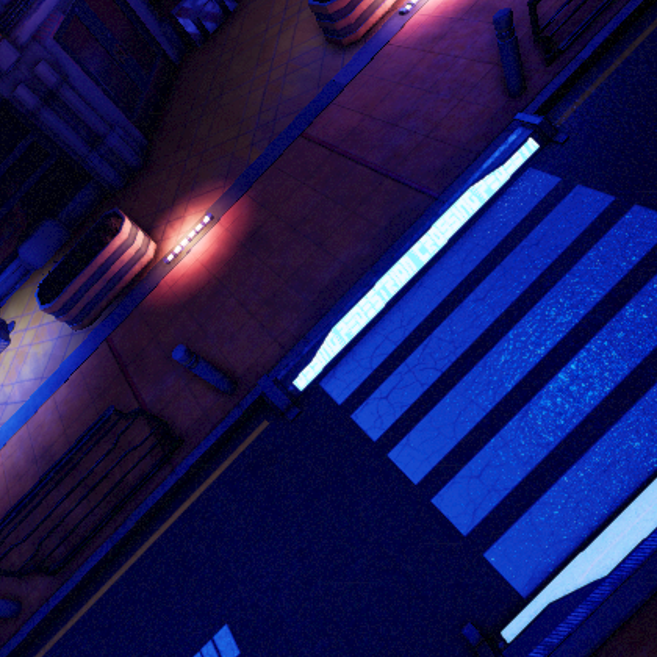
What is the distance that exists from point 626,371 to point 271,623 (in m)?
4.34

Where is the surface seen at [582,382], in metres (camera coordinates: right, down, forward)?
(2.44, 0.55, 4.89)

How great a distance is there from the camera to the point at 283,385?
6358 mm

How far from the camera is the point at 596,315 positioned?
17.0 feet

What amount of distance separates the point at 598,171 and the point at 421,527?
4.52 meters

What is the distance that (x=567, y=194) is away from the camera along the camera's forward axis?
6.11 m

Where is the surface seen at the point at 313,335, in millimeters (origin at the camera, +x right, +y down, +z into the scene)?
(-205, 126, 6567)

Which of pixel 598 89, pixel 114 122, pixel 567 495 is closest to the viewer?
pixel 567 495

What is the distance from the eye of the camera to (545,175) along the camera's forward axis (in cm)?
640

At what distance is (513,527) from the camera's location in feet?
14.7

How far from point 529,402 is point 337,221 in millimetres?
3865

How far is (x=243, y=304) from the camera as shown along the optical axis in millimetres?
7558

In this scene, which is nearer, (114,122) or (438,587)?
(438,587)

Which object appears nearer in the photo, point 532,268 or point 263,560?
point 263,560

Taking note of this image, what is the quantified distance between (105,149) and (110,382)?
230 inches

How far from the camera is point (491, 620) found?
4173mm

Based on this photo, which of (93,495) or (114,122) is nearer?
(93,495)

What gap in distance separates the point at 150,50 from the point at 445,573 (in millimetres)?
13618

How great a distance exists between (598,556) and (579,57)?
6.11 meters

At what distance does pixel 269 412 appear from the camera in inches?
256

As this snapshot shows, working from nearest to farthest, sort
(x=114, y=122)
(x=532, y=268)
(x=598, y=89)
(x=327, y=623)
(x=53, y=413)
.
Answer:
(x=327, y=623) → (x=532, y=268) → (x=598, y=89) → (x=53, y=413) → (x=114, y=122)

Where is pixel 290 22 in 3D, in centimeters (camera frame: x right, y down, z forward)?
(-87, -664, 1161)

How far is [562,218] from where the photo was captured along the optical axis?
5.97 meters
